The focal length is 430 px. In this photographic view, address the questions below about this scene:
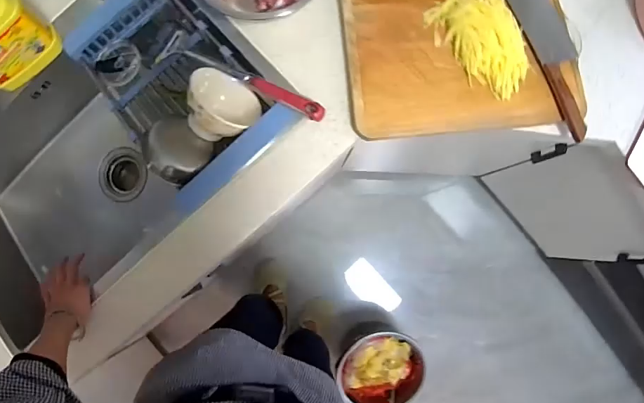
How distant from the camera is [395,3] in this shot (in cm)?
60.4

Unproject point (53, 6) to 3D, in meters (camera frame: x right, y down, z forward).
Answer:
(-0.486, -0.336, 0.611)

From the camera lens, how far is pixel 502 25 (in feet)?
1.903

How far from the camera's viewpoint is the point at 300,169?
0.611m

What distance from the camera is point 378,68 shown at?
601mm

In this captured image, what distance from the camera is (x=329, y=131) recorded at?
0.609 m

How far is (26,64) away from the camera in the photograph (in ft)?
1.817

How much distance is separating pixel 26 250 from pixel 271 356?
58.5cm

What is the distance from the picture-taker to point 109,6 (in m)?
0.616

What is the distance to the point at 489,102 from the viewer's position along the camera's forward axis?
0.594 metres

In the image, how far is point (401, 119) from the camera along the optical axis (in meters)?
0.589

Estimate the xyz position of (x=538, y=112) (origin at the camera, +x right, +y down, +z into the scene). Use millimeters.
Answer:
(334, -126, 594)

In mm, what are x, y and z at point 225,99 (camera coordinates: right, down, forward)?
(-152, -158, 651)
